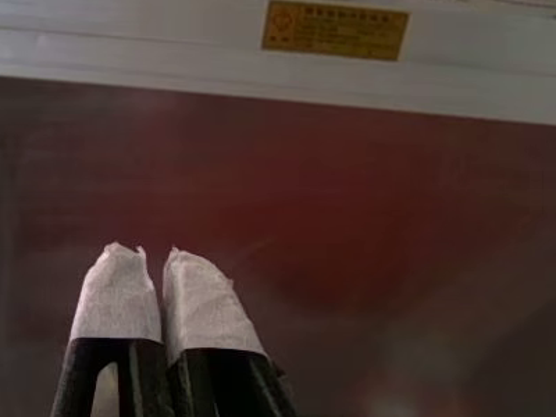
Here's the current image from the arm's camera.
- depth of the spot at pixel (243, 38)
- 644mm.
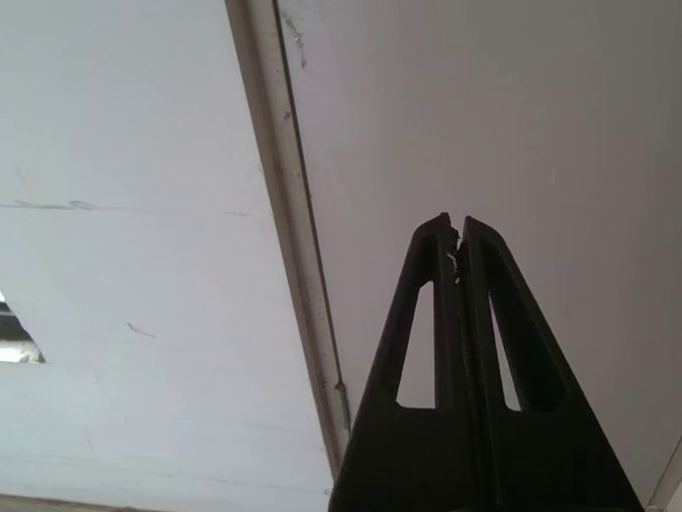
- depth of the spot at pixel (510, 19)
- 488mm.
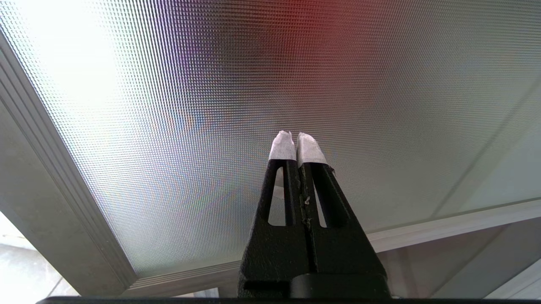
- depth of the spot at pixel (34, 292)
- 1084mm.
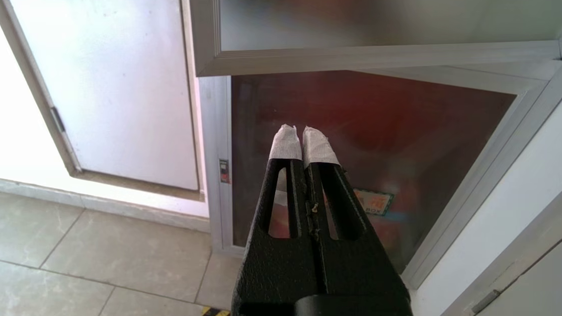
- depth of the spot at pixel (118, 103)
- 1065mm.
